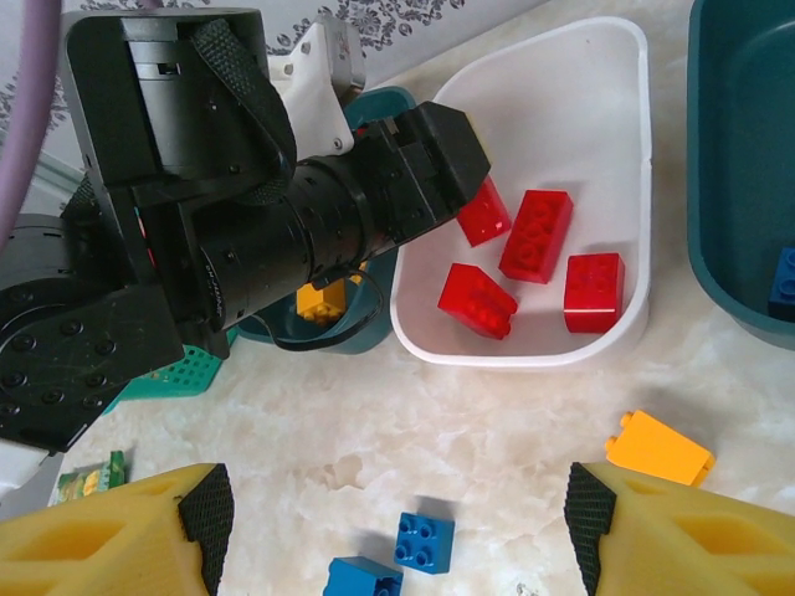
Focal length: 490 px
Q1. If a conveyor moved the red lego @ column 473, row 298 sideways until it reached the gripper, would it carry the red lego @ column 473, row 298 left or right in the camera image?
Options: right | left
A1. left

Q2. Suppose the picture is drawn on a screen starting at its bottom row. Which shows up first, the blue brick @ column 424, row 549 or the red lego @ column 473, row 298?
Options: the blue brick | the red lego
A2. the blue brick

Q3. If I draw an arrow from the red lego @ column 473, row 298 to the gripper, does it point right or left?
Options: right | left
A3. left

